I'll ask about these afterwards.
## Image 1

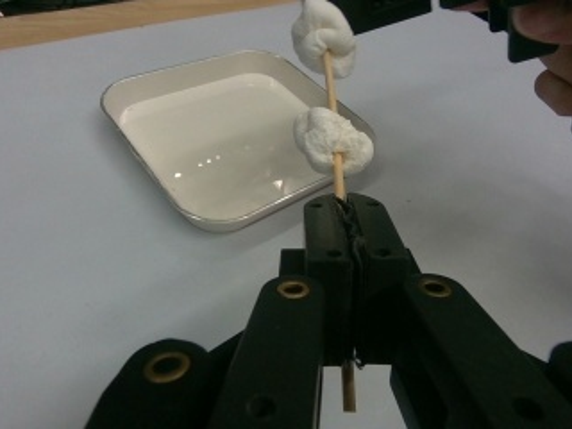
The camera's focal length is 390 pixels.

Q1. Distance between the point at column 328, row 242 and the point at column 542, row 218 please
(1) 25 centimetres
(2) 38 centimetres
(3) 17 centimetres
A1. (1)

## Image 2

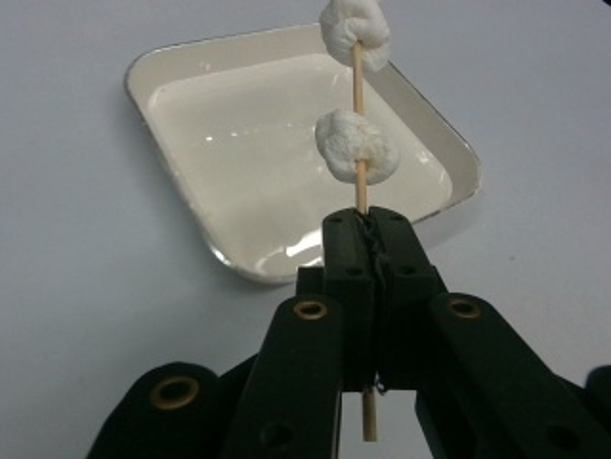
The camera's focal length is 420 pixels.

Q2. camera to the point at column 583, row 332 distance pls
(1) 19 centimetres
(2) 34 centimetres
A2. (1)

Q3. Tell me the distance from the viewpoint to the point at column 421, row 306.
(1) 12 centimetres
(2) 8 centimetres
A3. (2)

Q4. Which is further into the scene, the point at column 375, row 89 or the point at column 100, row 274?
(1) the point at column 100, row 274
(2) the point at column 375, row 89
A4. (2)

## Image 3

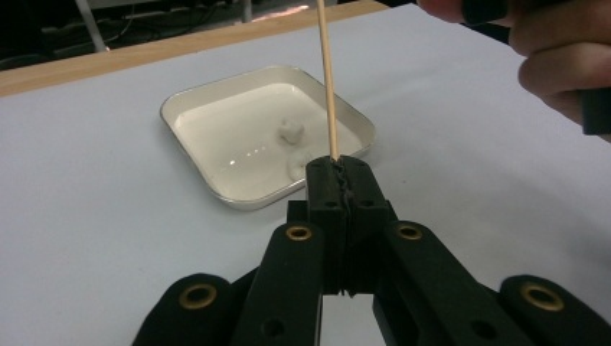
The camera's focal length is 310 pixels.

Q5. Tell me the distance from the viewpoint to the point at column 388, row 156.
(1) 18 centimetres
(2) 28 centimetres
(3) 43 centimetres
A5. (2)

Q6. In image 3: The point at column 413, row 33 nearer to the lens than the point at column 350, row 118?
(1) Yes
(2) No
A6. (2)

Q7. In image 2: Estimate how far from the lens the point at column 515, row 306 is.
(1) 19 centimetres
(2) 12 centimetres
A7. (1)

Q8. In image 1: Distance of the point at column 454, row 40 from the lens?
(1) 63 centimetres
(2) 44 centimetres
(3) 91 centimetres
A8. (2)

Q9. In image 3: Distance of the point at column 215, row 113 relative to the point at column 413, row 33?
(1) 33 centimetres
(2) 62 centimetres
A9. (1)

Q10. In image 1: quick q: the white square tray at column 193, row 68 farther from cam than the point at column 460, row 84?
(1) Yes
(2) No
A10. (2)

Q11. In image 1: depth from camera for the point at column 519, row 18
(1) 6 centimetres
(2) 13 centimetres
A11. (2)

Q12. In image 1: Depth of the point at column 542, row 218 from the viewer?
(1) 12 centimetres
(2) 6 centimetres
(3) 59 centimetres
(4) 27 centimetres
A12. (4)

